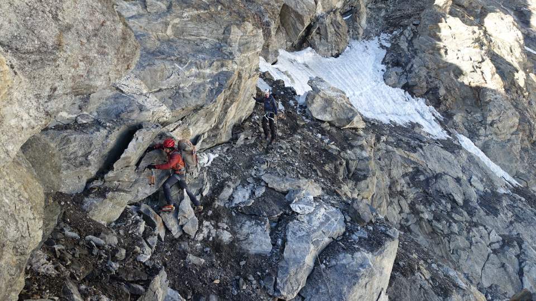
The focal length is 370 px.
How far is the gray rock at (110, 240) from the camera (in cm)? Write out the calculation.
Edge pixels: (100, 236), (118, 241)
Real size: about 37.7 cm
Size in pixels = sqrt((118 - 100)^2 + (241 - 236)^2) = 19 px
Distance from the camera = focal length * real size / size in pixels = 370 * 37.7 / 19 = 734.2 cm
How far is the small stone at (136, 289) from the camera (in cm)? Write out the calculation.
Edge pixels: (127, 287), (145, 290)
Real size: about 33.7 cm
Size in pixels = sqrt((145 - 127)^2 + (290 - 287)^2) = 18 px
Distance from the camera = focal length * real size / size in pixels = 370 * 33.7 / 18 = 692.7 cm
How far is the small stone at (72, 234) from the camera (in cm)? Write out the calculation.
Edge pixels: (64, 232), (79, 237)
Real size: about 30.6 cm
Size in pixels = sqrt((79 - 64)^2 + (237 - 232)^2) = 16 px
Distance from the camera = focal length * real size / size in pixels = 370 * 30.6 / 16 = 707.6 cm
